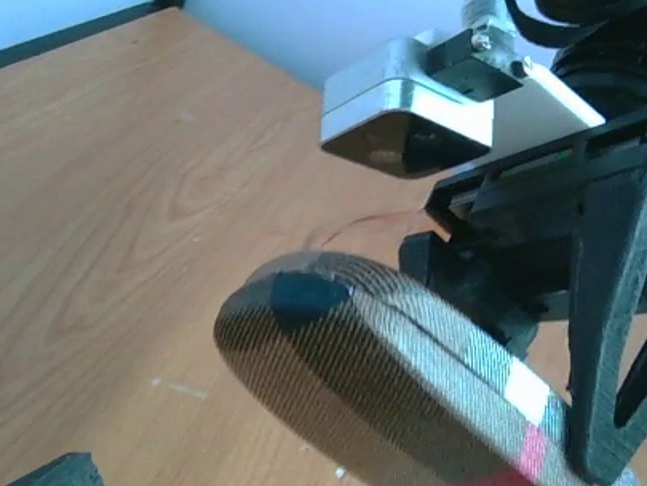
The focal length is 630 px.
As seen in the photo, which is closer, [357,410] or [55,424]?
[357,410]

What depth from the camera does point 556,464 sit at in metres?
0.14

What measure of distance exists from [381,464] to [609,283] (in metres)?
0.07

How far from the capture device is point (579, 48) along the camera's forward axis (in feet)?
0.76

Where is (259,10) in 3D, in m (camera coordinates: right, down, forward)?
(-0.079, -0.295, 0.816)

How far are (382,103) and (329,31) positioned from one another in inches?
26.50

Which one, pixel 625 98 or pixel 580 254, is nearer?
pixel 580 254

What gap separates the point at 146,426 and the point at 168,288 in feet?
0.36

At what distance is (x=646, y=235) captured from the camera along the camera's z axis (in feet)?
0.51

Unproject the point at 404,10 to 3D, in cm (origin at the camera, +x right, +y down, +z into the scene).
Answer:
(10.0, -28.3, 76.2)

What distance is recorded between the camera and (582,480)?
0.492 ft

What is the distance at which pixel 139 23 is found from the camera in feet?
2.35

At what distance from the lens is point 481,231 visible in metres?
0.22

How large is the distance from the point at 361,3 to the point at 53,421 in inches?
24.05

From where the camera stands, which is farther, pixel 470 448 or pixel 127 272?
pixel 127 272

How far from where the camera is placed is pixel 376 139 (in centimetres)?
18.4

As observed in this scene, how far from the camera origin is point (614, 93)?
211 millimetres
